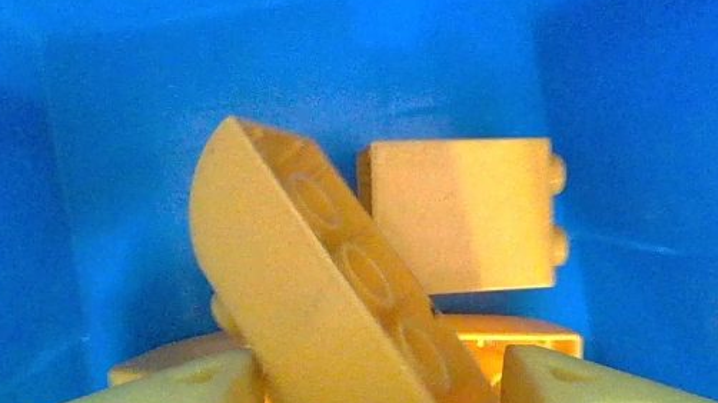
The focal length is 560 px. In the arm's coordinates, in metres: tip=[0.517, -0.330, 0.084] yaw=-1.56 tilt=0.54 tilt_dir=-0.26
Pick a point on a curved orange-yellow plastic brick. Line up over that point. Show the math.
Curved orange-yellow plastic brick: pixel (384, 385)
Where the gripper would land: (381, 379)
Gap right in the picture ~ -0.003 m
Gap up in the picture ~ 0.005 m
Picture right, in the arm's axes = (cos(yaw), sin(yaw)) = (cos(-1.56), sin(-1.56)) = (0.011, -1.000)
Picture up, in the arm's axes = (-sin(yaw), cos(yaw)) = (1.000, 0.011)
Move = gap right * picture right + gap up * picture up = -0.003 * (0.011, -1.000) + 0.005 * (1.000, 0.011) = (0.005, 0.003) m
Target = tip + move = (0.517, -0.330) + (0.005, 0.003) = (0.522, -0.327) m
Length of the move = sqrt(0.005**2 + 0.003**2) = 0.006 m
Lined up before the move (within 0.02 m)? 0.006 < 0.02, so yes
